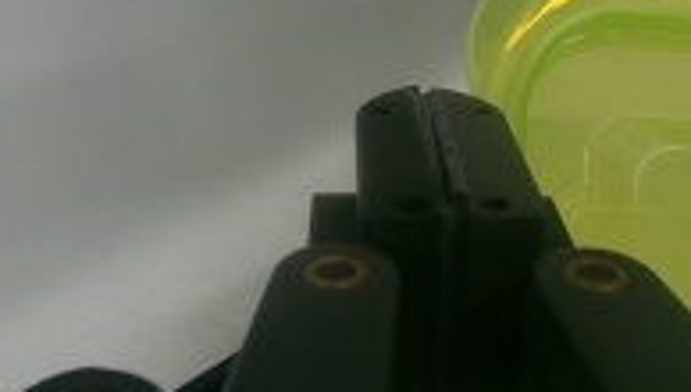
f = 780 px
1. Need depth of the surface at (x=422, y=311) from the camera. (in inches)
3.4
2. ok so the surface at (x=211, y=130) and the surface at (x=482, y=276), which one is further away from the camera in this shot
surface at (x=211, y=130)
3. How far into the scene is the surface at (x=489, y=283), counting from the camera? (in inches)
3.3
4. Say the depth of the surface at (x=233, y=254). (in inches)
5.9
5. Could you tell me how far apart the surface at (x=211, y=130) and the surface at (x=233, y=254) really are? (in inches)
1.0
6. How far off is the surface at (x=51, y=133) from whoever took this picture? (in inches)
5.9
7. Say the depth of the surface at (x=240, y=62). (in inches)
6.0
